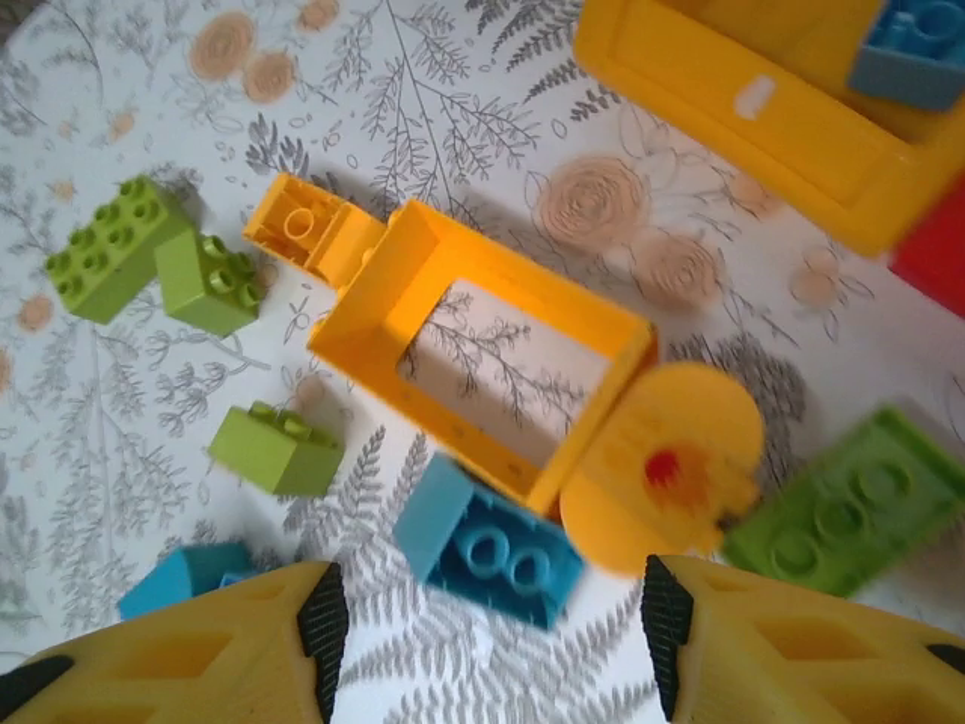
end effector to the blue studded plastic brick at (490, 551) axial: 6.6 cm
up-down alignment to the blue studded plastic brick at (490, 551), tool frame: down 5.4 cm
